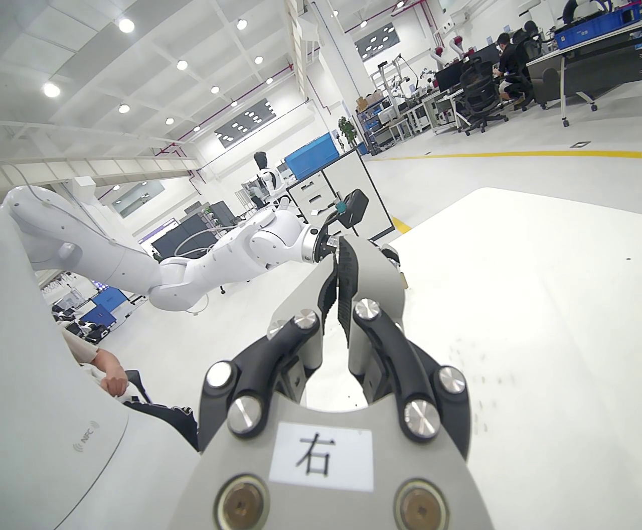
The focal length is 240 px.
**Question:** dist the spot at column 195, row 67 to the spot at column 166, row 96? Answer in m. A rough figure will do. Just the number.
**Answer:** 0.8

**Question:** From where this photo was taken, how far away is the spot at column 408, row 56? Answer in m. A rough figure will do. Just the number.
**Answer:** 5.5

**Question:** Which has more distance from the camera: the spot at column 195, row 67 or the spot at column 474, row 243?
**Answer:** spot at column 195, row 67

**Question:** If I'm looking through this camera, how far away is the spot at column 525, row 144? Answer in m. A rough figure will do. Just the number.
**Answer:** 2.5

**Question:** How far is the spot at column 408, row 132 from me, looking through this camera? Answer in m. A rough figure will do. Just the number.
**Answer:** 5.8

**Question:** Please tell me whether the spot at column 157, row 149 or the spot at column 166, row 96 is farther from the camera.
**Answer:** spot at column 157, row 149

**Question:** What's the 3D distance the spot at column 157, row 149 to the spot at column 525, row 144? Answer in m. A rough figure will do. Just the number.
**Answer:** 6.9

